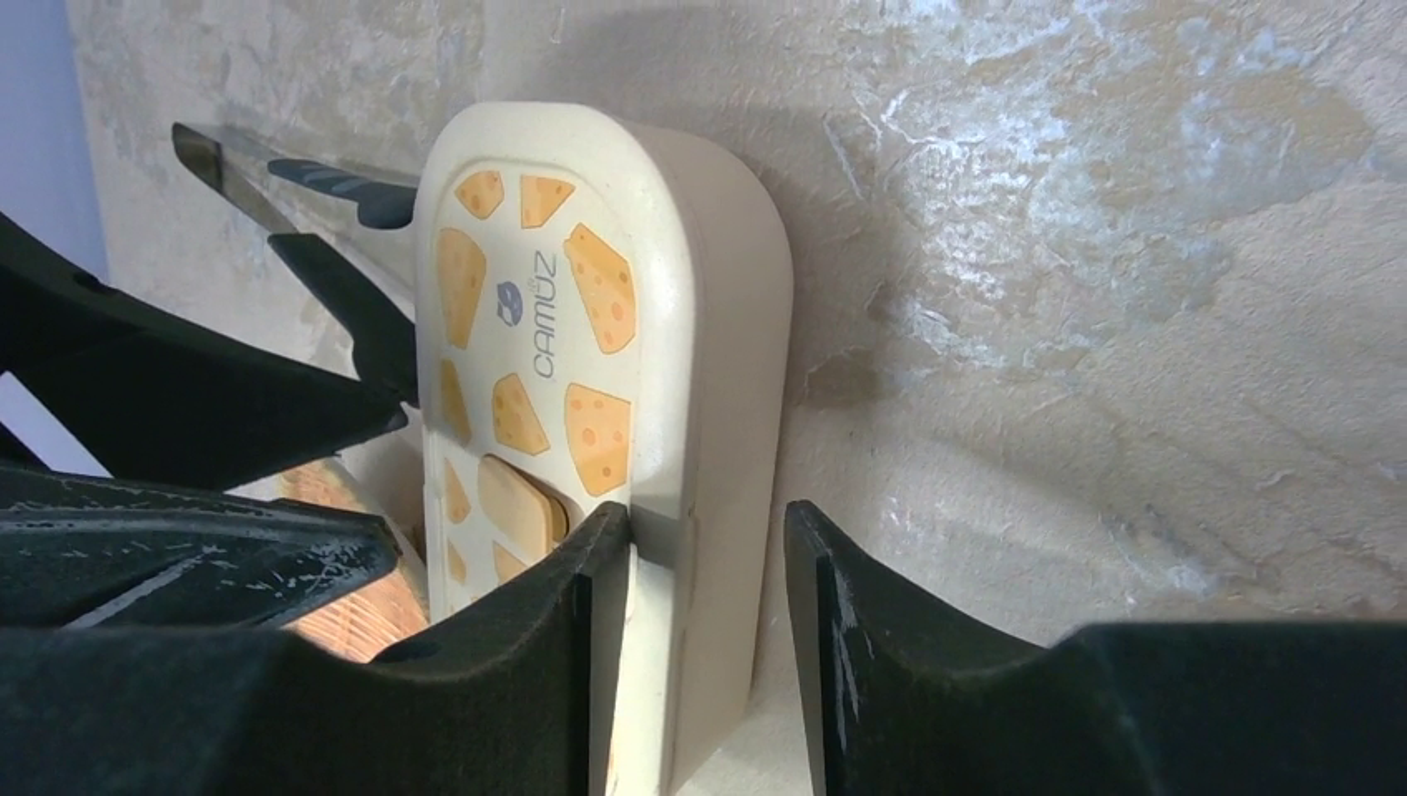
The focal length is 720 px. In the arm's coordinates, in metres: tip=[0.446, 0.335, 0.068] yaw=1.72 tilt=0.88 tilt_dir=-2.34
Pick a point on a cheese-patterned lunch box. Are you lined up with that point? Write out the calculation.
Cheese-patterned lunch box: at (603, 257)
Going straight down, the gripper lands at: (707, 535)
Offset right in the picture: about -0.018 m
Offset up in the picture: about 0.056 m
Picture right, in the arm's axes = (cos(yaw), sin(yaw)) = (cos(1.72), sin(1.72)) = (-0.149, 0.989)
Picture up, in the arm's axes = (-sin(yaw), cos(yaw)) = (-0.989, -0.149)
Move = offset right * picture right + offset up * picture up = -0.018 * (-0.149, 0.989) + 0.056 * (-0.989, -0.149) = (-0.053, -0.026) m
Target = tip + move = (0.446, 0.335) + (-0.053, -0.026) = (0.393, 0.309) m
Distance to move = sqrt((-0.053)^2 + (-0.026)^2) = 0.059 m
Lined up (within 0.02 m)? 0.059 >= 0.02, so no
